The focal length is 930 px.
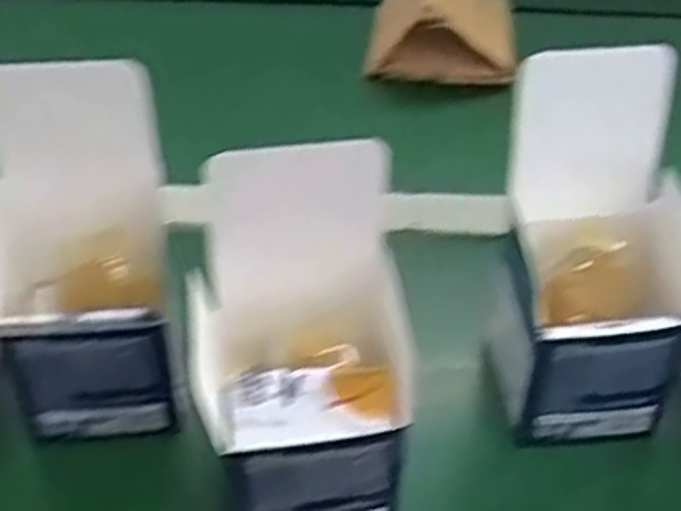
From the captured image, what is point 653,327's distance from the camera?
44.6cm

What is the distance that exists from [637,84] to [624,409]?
0.554ft

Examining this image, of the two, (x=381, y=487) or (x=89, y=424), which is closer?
(x=381, y=487)

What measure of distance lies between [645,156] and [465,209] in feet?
0.487

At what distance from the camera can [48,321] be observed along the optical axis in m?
0.437

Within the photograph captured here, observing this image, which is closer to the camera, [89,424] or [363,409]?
[363,409]

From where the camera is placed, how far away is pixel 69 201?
47.1cm

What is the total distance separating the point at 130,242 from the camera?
479 mm

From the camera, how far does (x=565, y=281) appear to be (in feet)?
1.560

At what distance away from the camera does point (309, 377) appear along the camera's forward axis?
424 millimetres

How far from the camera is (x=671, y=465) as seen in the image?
0.504 metres

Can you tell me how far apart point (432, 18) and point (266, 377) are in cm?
36.8

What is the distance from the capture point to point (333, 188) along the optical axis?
410mm

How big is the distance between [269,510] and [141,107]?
0.666 ft

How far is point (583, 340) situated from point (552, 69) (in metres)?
0.133

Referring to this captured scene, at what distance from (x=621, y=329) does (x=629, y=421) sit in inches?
2.98

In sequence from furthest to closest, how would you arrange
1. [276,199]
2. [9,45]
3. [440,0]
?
[9,45], [440,0], [276,199]

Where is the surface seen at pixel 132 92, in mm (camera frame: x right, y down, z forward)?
(-102, -79, 454)

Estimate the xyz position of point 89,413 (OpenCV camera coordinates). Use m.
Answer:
(-0.131, 0.082, 0.485)

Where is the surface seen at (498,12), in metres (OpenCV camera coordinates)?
(0.128, -0.197, 0.751)

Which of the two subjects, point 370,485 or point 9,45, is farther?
point 9,45

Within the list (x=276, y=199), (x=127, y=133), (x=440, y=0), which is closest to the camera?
(x=276, y=199)

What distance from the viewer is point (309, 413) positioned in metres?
0.430
